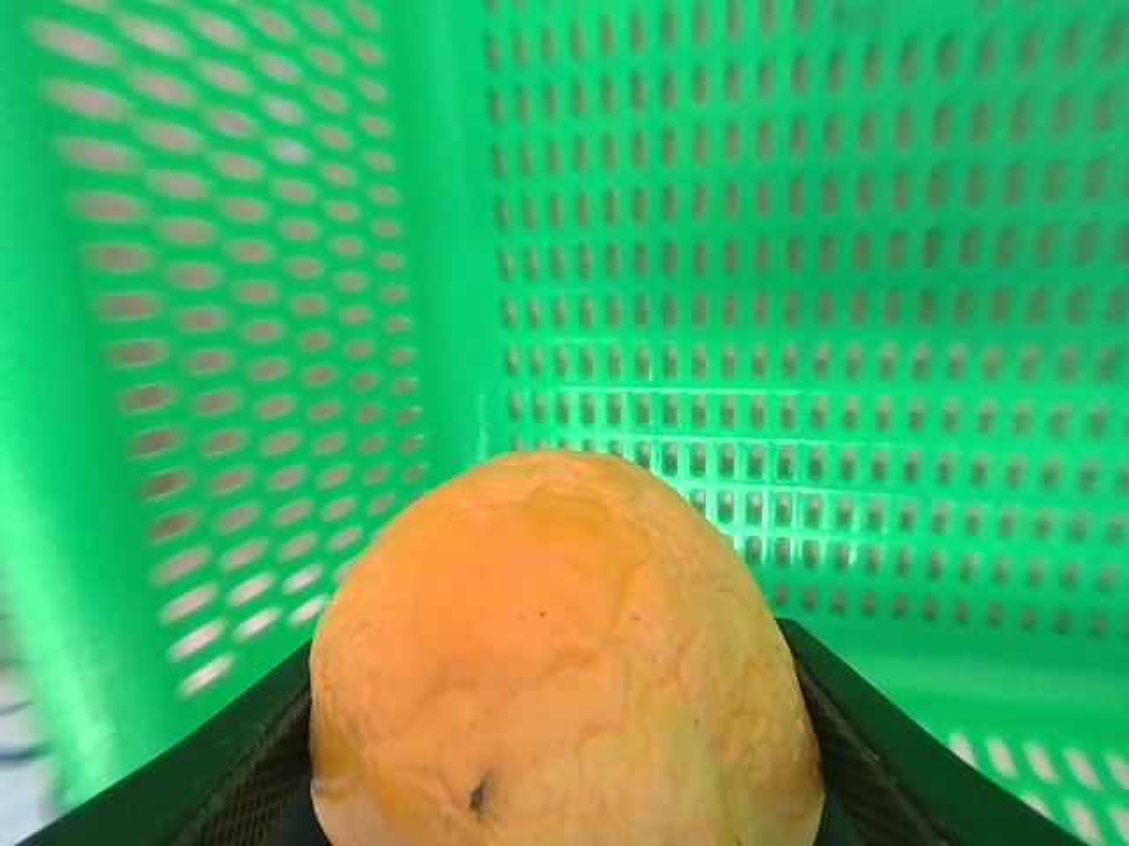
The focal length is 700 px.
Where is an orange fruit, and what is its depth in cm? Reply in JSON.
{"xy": [565, 654], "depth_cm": 6.8}
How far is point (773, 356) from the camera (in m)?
0.155
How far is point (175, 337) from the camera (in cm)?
11.3
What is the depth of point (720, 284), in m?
0.154
